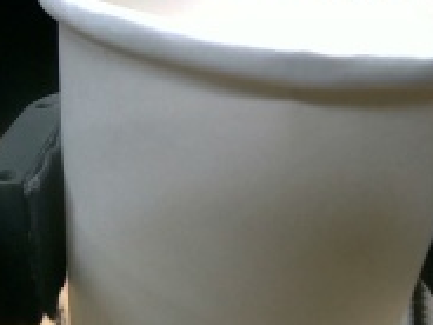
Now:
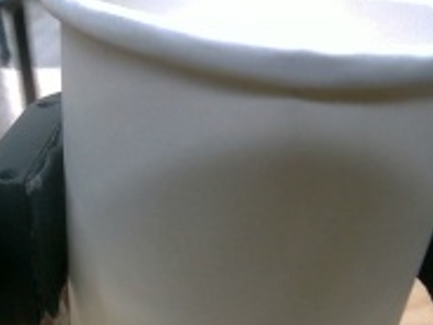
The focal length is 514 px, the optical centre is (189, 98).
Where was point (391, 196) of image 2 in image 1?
on the gripper
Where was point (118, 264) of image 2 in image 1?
moved
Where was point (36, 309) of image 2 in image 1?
on the gripper
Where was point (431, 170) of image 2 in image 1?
on the gripper
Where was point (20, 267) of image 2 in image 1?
on the gripper
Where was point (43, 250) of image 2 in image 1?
on the gripper
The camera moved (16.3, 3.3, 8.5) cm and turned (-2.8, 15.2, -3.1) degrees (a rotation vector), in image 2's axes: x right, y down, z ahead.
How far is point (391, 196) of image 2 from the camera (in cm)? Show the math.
Match in image 1: it moves with the camera, so can't triangulate
Depth by eye ≈ 6.0 cm
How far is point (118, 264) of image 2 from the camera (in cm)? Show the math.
Match in image 1: it moved, so can't triangulate
Depth by eye ≈ 6.8 cm
